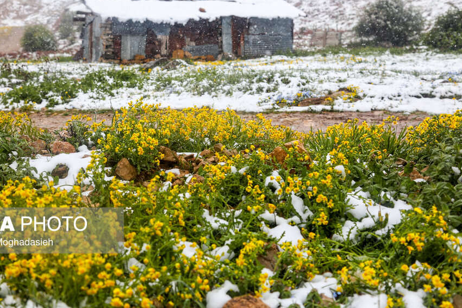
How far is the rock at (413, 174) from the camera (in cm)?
303.7
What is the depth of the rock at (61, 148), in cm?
373.0
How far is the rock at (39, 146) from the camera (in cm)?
381.9
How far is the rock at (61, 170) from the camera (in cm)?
313.9
